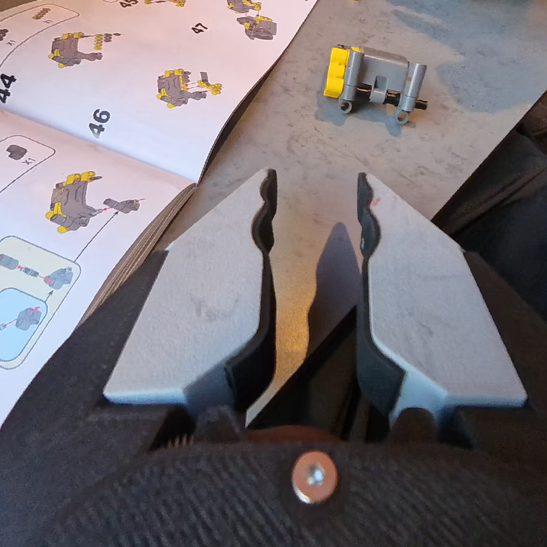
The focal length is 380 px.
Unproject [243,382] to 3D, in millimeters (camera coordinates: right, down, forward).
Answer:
(-5, 19, 76)

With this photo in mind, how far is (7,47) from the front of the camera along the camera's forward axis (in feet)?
0.577

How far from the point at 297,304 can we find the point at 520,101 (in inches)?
7.81

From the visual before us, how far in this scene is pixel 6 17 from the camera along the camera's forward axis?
0.605 ft

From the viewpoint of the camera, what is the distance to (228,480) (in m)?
0.056

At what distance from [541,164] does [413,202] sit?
8.30 inches

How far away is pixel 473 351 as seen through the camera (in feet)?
0.229

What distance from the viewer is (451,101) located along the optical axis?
8.10 inches

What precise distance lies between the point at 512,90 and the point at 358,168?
134 millimetres

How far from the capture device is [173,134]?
6.63 inches

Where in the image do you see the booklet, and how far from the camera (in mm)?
(71,101), 172 mm

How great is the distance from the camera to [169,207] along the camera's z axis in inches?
6.04

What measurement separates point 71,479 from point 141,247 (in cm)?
9.6

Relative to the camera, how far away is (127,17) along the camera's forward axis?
205 mm

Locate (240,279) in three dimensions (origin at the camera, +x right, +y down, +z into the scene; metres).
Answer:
(-0.007, 0.000, 0.089)
